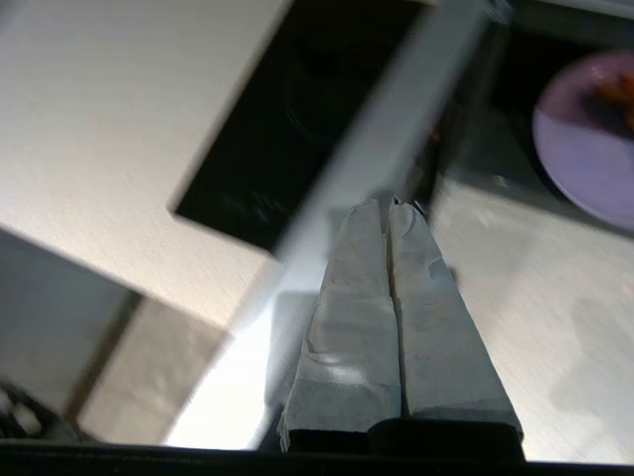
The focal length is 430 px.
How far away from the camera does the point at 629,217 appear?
36.4 centimetres

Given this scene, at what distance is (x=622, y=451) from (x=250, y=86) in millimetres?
614

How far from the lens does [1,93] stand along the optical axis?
0.704m

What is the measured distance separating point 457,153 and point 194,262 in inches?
13.34

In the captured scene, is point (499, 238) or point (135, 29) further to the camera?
point (135, 29)

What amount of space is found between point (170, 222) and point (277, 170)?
0.157 m

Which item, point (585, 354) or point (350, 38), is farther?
point (350, 38)

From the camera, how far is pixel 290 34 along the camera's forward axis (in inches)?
24.75

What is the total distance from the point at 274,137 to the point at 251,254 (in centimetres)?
16.4

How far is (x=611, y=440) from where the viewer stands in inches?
15.46

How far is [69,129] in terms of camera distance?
0.650 meters

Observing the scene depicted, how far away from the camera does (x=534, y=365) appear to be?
0.427m

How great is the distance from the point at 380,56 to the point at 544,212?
30.6 centimetres

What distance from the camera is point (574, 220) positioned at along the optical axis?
459mm

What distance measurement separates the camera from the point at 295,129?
1.877 ft

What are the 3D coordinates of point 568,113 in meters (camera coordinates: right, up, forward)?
(0.250, 0.124, 0.408)

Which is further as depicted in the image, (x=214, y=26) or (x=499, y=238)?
(x=214, y=26)

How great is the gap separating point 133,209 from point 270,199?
0.625ft

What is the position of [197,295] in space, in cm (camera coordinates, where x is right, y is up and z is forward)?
(-14.6, -7.0, 52.8)

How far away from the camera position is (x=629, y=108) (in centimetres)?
39.7

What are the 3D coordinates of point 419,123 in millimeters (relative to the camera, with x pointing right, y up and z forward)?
(54, 60, 221)
